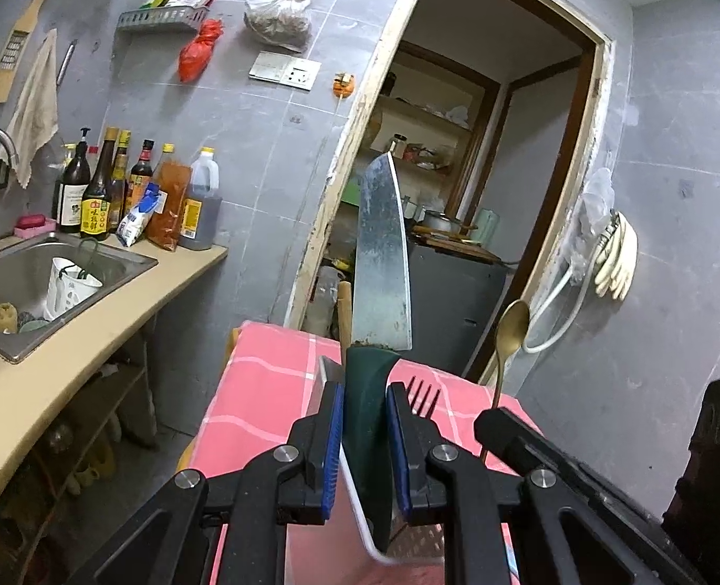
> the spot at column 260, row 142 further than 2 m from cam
no
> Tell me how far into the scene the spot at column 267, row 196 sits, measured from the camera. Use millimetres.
It's roughly 781 mm from the lens.
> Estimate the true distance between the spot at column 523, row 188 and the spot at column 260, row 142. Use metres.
Around 1.279 m, point to point.
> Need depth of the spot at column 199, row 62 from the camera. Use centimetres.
58.3 cm, roughly.
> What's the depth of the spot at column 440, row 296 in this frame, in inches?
51.6 in from the camera.
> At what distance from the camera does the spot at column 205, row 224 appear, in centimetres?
It's 71.3 cm away.
